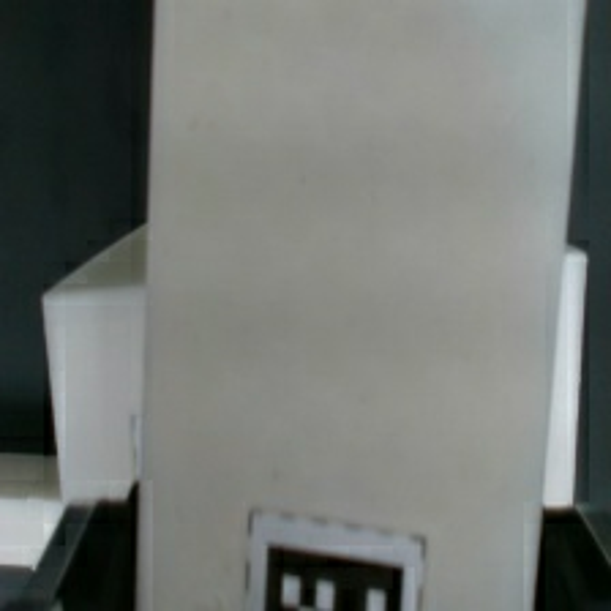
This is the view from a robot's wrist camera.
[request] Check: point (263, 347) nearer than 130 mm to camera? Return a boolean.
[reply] True
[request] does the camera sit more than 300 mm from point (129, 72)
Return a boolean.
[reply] False
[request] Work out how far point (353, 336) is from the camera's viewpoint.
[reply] Looking through the camera, point (353, 336) is about 69 mm away.
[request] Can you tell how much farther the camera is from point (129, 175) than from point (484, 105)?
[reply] Taking point (484, 105) as the reference, point (129, 175) is farther away by 157 mm.
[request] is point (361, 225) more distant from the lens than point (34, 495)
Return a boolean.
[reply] False
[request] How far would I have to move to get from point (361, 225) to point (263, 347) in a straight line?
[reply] Taking depth into account, point (361, 225) and point (263, 347) are 19 mm apart.
